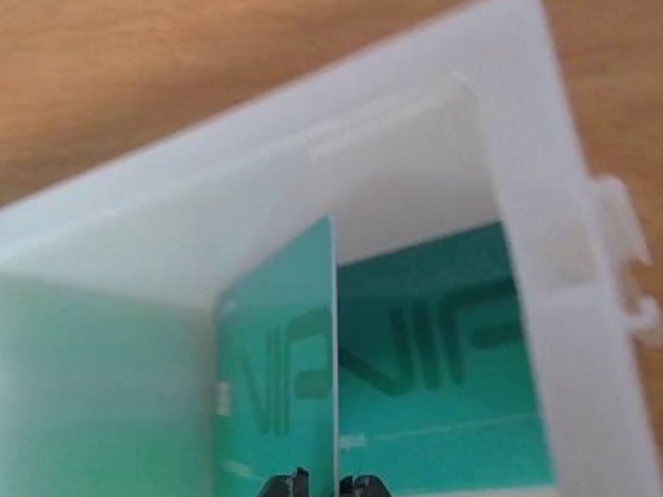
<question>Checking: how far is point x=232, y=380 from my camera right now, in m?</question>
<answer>0.160 m.</answer>
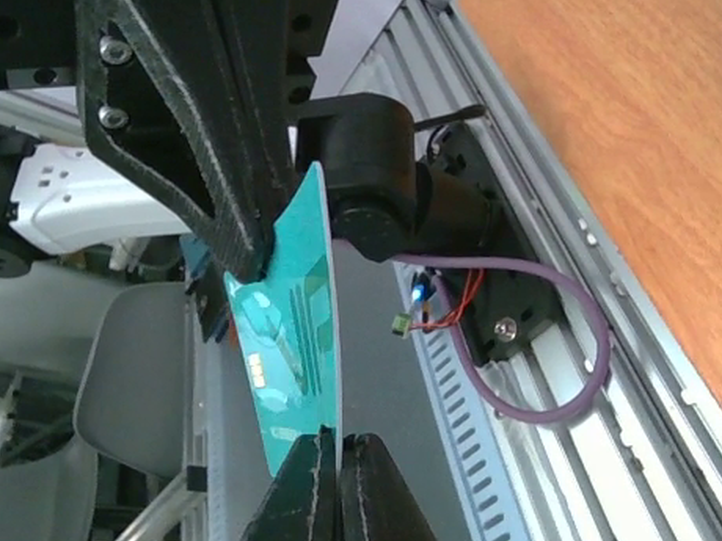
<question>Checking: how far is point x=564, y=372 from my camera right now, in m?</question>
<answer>0.362 m.</answer>
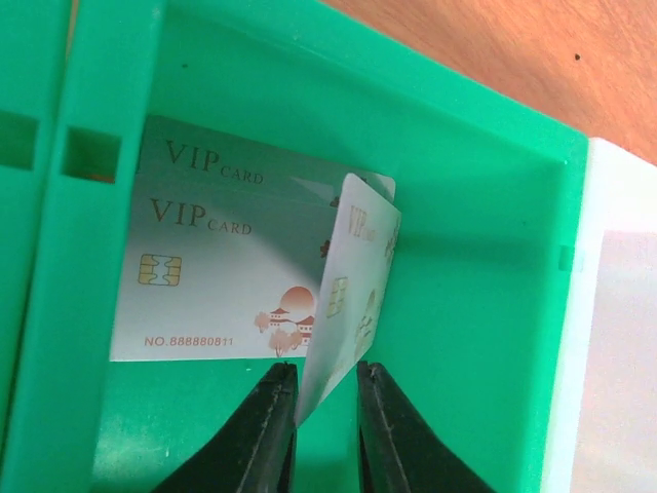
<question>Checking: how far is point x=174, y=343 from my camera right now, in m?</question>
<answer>0.122 m.</answer>
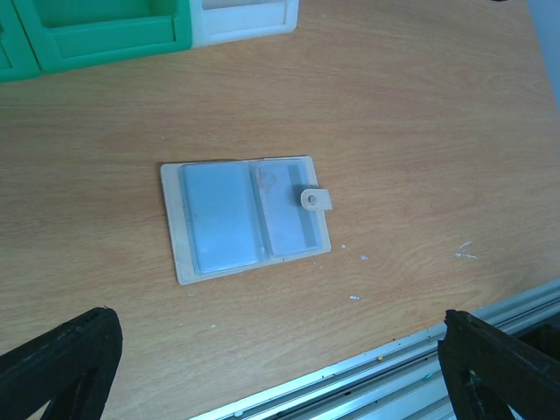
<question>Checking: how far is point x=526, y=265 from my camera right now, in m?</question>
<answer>0.510 m.</answer>
